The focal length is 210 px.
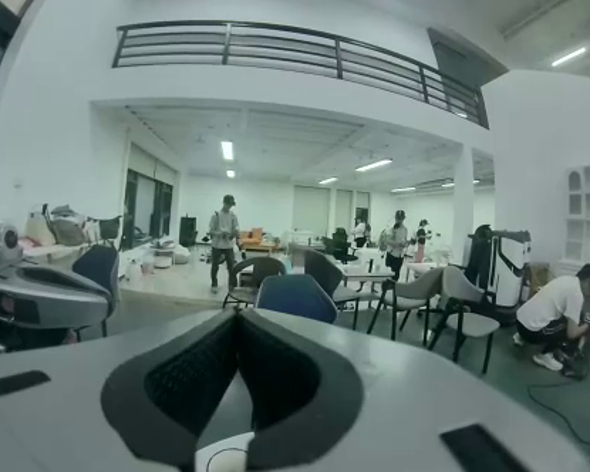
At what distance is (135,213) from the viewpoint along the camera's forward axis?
4.10 m

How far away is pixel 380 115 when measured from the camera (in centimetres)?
279.4

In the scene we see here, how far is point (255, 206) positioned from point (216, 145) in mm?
2579

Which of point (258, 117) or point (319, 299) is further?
point (258, 117)

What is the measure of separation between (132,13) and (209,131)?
107.85 inches

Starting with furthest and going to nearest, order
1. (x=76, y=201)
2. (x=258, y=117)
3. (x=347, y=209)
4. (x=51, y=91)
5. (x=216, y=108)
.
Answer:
1. (x=347, y=209)
2. (x=258, y=117)
3. (x=216, y=108)
4. (x=76, y=201)
5. (x=51, y=91)

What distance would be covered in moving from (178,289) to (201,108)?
3.12 m

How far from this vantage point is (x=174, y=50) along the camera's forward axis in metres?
2.01

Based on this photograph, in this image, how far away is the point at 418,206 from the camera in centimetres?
811.0

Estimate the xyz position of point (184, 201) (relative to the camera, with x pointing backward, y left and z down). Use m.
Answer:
(-6.028, 3.431, -1.034)

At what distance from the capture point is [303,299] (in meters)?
1.20

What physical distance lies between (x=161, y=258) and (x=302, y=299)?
4.64 metres

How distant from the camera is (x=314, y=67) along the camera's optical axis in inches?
103.88

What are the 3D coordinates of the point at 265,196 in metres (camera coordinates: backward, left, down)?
(-6.711, 0.920, -1.231)

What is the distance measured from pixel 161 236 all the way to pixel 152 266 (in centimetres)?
182.8

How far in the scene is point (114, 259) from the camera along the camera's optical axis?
3.990 ft

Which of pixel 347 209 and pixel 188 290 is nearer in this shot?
pixel 188 290

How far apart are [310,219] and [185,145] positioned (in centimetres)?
444.7

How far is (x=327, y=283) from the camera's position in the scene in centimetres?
208.2

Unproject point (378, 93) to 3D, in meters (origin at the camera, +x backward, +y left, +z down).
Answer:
(-2.752, -1.336, -1.996)

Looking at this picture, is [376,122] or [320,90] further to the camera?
[376,122]

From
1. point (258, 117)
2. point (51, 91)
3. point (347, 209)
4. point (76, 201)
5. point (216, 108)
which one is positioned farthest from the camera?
point (347, 209)

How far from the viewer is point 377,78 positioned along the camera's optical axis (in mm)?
2961
